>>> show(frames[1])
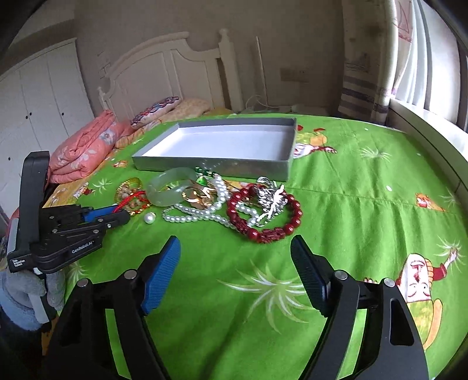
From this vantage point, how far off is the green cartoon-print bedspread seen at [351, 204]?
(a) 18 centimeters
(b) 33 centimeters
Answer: a
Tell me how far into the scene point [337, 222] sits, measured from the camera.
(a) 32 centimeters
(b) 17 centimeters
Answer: b
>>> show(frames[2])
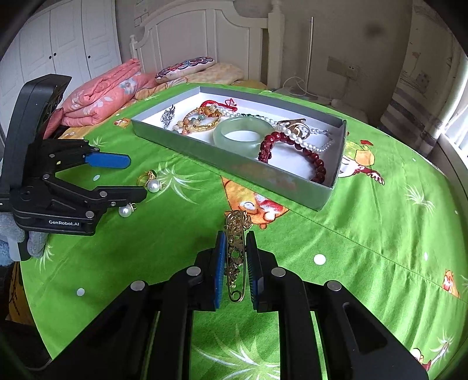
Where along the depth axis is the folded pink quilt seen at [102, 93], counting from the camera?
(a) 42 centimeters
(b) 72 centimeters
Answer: b
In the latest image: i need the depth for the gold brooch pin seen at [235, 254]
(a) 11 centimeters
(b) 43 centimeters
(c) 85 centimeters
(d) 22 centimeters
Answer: a
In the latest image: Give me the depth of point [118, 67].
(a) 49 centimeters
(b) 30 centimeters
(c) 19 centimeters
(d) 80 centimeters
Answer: d
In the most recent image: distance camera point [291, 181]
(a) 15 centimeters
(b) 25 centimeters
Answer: a
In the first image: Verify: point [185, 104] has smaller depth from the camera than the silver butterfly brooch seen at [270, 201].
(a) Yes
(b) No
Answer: b
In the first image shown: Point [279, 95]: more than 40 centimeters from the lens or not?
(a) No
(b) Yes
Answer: b
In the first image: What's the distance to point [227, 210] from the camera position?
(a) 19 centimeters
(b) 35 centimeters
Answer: a
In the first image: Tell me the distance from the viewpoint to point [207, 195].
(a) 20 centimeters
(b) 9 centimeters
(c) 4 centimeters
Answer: a
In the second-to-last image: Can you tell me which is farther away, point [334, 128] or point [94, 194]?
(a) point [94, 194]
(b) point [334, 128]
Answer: b
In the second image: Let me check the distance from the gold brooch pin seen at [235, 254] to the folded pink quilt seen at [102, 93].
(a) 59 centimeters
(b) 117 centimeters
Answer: b
